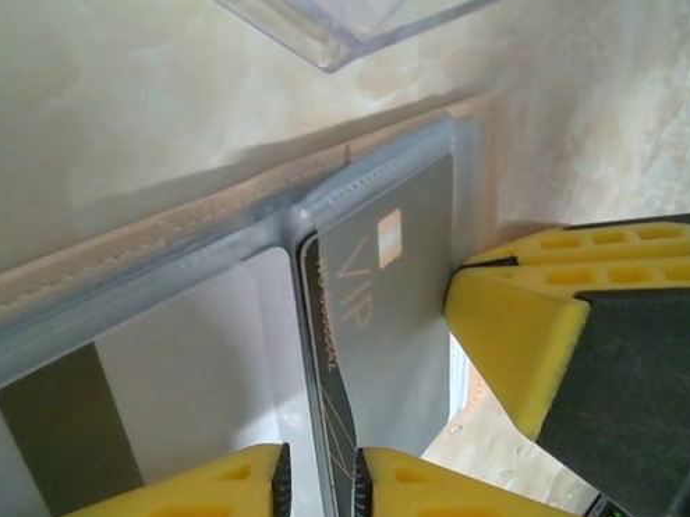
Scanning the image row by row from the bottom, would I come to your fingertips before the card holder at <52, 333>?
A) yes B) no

A)

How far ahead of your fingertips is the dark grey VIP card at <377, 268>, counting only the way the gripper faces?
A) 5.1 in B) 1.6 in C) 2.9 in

B)

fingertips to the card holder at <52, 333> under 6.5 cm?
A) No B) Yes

B)

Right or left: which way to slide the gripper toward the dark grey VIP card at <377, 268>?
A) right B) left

A)

